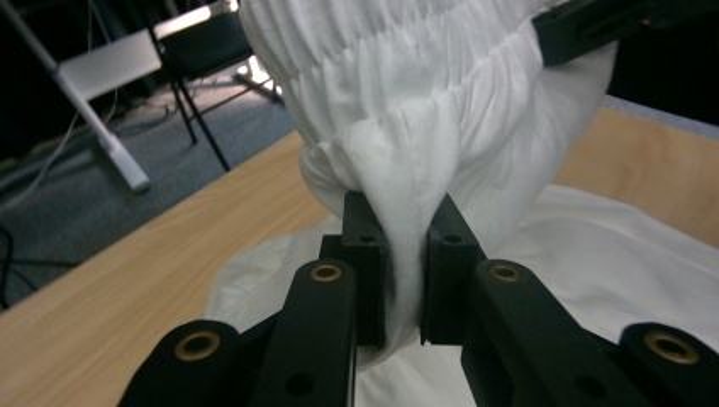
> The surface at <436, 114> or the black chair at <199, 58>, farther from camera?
the black chair at <199, 58>
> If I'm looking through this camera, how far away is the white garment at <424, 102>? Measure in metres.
around 0.112 metres
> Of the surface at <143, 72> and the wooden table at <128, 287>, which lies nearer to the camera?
the wooden table at <128, 287>
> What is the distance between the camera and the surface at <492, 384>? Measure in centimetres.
around 6.8 centimetres
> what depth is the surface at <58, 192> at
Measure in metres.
around 1.536 metres
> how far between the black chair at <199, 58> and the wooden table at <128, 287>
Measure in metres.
around 1.024 metres
